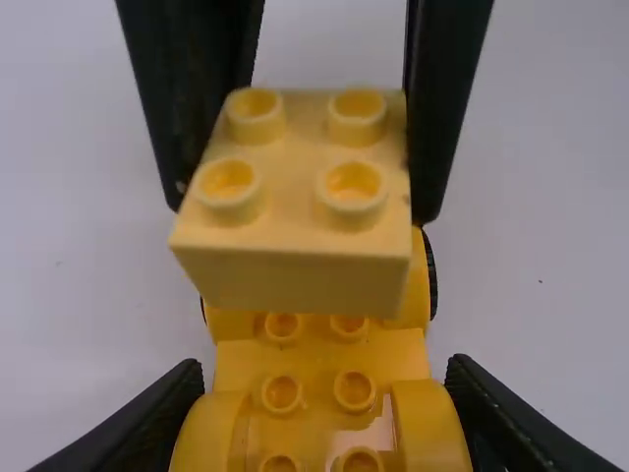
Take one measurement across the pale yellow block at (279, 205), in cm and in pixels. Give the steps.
True size: about 3.0 cm
Opposite edges: (182, 205), (408, 205)
Size in the image = 408 - 182 = 226 px
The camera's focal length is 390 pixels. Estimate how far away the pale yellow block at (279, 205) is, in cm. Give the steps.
Distance = focal length * true size / size in the image = 390 * 3.0 / 226 = 5.2 cm
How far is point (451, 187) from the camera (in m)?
0.151
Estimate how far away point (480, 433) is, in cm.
6.7
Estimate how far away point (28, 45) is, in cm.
21.3
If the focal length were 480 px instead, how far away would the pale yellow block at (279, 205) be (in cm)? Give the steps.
Distance = focal length * true size / size in the image = 480 * 3.0 / 226 = 6.4 cm
